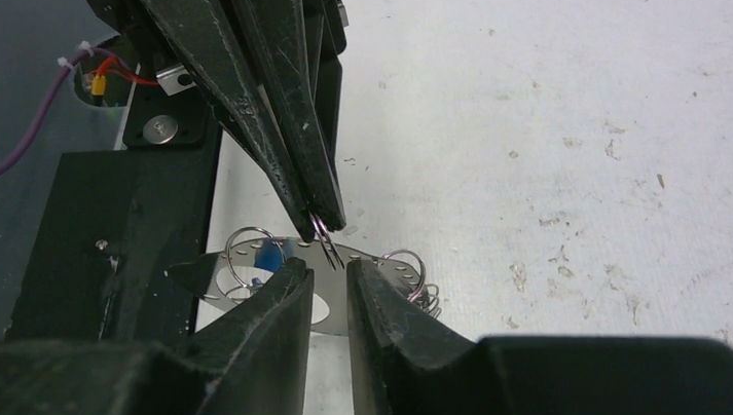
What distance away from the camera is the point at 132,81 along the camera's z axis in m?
0.396

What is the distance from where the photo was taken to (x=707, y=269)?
320 millimetres

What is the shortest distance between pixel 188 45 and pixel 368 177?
0.796 feet

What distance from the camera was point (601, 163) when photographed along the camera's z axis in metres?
0.359

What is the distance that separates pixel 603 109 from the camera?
384 millimetres

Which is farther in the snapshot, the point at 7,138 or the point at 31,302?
the point at 7,138

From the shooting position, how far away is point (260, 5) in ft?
0.392

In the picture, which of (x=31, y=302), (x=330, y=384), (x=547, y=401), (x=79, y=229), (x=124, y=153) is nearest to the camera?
(x=547, y=401)

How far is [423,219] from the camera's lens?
1.108 ft

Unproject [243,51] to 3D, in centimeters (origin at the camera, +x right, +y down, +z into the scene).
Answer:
(-3.4, -4.3, 12.3)

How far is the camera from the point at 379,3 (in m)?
0.447

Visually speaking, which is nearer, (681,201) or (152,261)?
(152,261)

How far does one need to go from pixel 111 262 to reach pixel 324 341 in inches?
6.76

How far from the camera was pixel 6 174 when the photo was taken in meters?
0.358

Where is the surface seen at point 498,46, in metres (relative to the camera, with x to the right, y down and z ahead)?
(0.120, -0.147, 0.417)

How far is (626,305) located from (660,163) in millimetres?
124

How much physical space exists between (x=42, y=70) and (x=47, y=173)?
0.125 meters

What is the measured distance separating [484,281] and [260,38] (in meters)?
0.244

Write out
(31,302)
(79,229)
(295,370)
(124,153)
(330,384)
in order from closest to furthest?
(295,370), (330,384), (31,302), (79,229), (124,153)

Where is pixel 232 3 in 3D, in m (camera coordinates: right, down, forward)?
(-0.037, -0.056, 0.120)

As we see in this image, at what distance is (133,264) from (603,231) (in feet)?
1.136

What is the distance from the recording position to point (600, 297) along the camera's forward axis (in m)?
0.310

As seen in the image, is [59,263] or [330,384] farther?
[59,263]
